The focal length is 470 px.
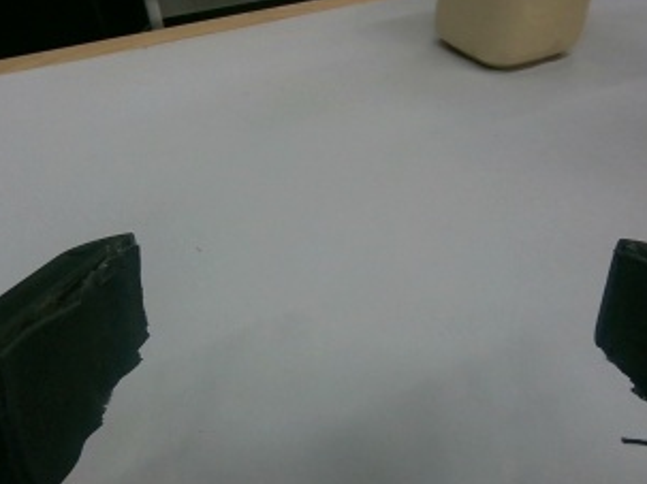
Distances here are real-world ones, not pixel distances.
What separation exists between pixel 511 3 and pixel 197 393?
28.0cm

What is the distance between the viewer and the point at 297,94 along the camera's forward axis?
0.296 metres

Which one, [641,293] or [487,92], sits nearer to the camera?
[641,293]

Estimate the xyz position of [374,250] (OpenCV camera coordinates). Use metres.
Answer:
(0.021, 0.003, 0.193)

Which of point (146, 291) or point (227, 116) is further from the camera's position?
point (227, 116)

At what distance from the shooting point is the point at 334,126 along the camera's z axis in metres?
0.266

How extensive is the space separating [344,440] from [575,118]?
23.0 centimetres

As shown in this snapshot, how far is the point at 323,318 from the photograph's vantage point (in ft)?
0.555

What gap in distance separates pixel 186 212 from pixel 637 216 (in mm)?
203

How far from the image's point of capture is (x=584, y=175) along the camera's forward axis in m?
0.226

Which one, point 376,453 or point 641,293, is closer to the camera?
point 641,293

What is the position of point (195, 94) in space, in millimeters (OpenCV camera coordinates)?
(-84, -96, 301)

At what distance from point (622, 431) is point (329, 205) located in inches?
5.42

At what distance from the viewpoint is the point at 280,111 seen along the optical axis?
0.924ft

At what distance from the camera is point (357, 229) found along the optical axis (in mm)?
203

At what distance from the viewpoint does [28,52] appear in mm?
1470

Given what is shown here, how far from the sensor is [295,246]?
197 millimetres

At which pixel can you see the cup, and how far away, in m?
(513, 18), 0.284 m
